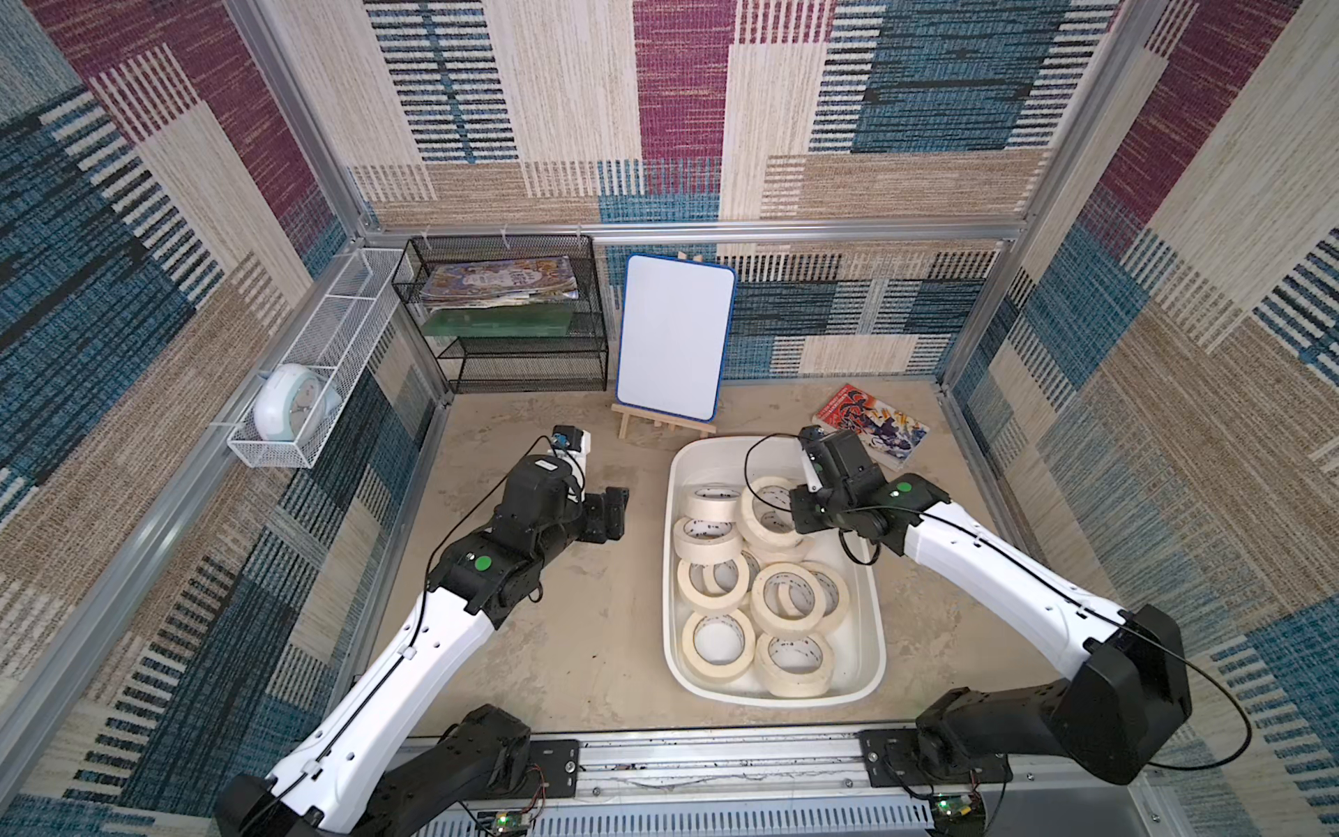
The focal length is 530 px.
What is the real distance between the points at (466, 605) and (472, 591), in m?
0.013
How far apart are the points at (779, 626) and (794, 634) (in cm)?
2.8
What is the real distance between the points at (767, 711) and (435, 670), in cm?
53.6
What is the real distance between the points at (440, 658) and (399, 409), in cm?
78.5
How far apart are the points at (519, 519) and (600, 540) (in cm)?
15.0
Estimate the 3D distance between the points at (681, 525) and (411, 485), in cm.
61.7
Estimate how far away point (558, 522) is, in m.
0.570
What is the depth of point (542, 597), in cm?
60.1
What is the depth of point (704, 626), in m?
0.869
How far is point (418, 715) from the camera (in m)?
0.443
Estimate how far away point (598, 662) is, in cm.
84.9
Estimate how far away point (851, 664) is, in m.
0.838
